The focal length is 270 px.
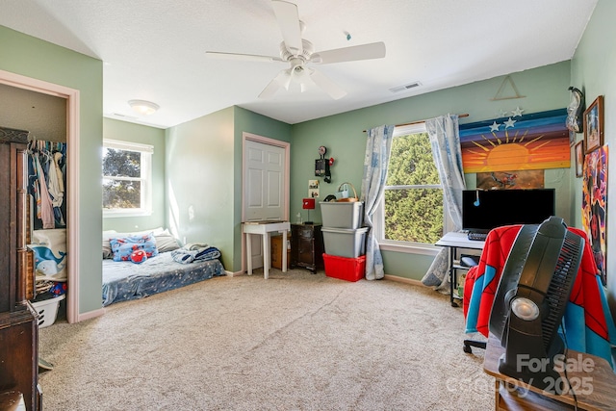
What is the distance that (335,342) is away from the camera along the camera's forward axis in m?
2.16

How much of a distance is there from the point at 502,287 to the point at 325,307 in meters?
2.12

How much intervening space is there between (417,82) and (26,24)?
359 centimetres

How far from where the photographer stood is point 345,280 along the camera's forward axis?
378 centimetres

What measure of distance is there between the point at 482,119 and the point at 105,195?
548 cm

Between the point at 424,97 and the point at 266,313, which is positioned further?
the point at 424,97

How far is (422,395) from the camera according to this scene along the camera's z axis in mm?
1582

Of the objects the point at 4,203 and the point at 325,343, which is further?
the point at 325,343

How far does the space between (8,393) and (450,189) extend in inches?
144

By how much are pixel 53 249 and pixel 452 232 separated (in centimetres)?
403

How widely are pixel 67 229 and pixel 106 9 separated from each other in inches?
74.2

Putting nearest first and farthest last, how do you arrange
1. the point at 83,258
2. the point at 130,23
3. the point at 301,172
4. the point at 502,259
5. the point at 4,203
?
the point at 4,203
the point at 502,259
the point at 130,23
the point at 83,258
the point at 301,172

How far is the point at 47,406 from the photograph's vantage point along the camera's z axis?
4.85 ft

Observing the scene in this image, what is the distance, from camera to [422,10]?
195 centimetres

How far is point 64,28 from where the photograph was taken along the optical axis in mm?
2168

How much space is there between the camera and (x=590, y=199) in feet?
6.22

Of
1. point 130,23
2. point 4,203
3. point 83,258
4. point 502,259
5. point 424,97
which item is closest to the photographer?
point 4,203

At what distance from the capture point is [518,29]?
2.15 meters

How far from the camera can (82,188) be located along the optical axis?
2561mm

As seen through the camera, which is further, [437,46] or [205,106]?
[205,106]

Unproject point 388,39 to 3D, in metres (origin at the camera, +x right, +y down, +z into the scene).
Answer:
(0.68, -1.41, 2.33)

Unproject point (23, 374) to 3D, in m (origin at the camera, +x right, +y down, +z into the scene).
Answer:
(-1.18, 0.70, 1.14)

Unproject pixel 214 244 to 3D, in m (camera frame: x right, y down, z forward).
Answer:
(-1.46, 0.60, 4.25)
